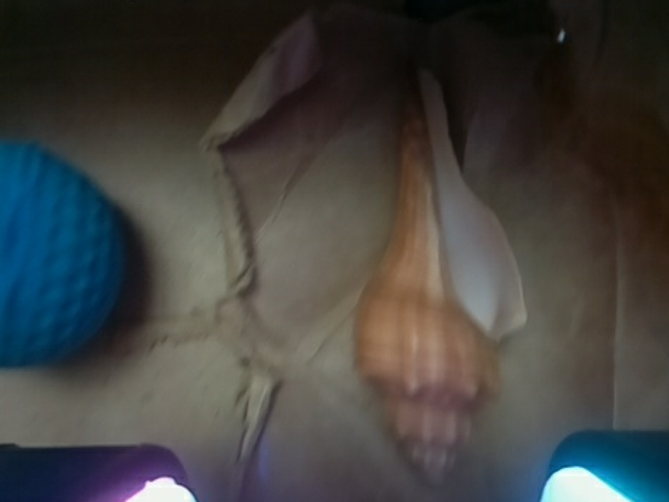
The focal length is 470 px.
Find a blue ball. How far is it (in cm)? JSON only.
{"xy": [14, 253], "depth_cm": 7.0}
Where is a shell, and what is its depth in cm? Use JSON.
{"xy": [424, 350], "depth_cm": 8.7}
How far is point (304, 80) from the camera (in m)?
0.093
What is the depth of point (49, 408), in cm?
10.0
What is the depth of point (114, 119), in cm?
10.3
